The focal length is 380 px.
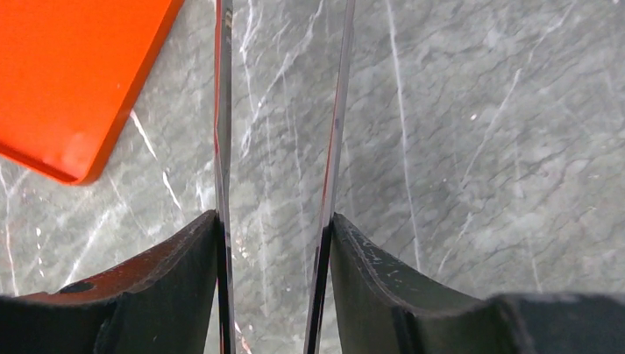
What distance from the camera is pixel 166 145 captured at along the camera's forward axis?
26.6cm

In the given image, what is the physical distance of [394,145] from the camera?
0.27m

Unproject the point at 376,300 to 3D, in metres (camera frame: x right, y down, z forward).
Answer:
(0.012, 0.023, 0.071)

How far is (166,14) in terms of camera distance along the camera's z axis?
10.20 inches

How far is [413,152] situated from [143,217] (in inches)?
7.66

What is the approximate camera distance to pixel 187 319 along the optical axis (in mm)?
97

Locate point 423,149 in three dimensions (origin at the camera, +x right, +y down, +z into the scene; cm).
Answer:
(7.6, -1.9, 26.5)

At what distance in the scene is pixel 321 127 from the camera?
0.874 ft

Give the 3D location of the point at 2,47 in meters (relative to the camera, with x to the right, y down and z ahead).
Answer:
(-0.235, -0.098, 0.270)

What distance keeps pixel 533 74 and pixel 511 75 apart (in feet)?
0.05

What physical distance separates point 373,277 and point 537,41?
26.3cm

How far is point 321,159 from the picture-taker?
26.5 centimetres

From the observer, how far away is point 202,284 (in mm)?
113

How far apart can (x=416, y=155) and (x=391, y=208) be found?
0.04m

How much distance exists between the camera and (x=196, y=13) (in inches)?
10.75

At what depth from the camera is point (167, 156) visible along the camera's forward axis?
0.869 ft

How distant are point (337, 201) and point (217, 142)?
0.306 ft

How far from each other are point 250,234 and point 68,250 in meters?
0.13
